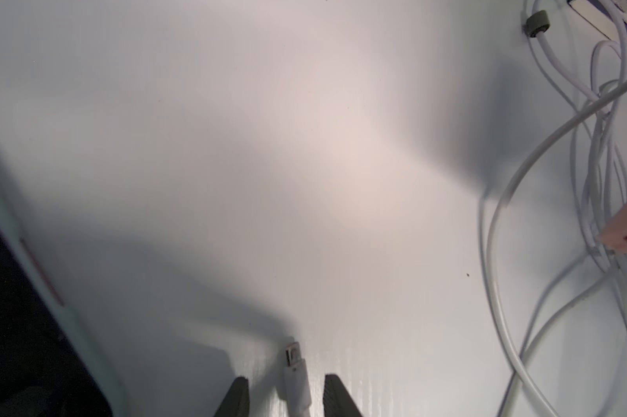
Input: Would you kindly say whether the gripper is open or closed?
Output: Open, at least partly
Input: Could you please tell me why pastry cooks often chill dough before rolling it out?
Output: Chilling firms up the fat, which makes the dough easier to roll and helps keep the pastry flaky.
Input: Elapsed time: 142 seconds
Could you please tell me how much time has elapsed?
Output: 142 seconds
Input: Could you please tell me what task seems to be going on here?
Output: Handling a cable connector
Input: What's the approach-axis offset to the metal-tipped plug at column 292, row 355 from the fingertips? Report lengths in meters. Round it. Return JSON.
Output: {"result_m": 0.01}
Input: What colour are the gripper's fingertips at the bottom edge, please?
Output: The gripper's fingertips are black.
